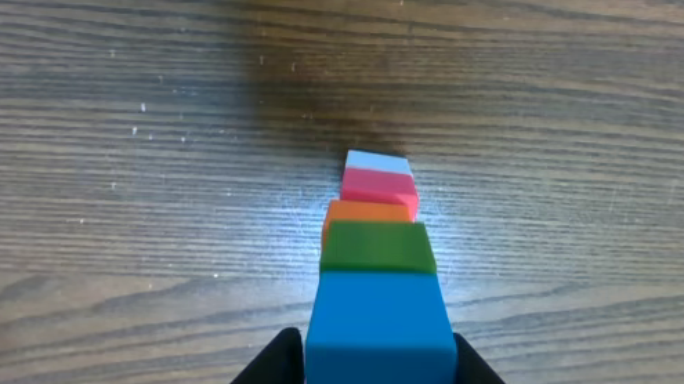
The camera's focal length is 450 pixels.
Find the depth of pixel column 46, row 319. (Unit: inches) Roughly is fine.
About 9 inches.

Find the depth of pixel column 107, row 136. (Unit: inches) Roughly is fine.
About 8 inches.

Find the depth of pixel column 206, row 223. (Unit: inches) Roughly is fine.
About 8 inches.

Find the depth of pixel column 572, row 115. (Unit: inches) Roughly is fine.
About 7 inches.

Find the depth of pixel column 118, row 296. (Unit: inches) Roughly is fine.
About 9 inches.

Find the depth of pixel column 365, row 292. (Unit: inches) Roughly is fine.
About 4 inches.

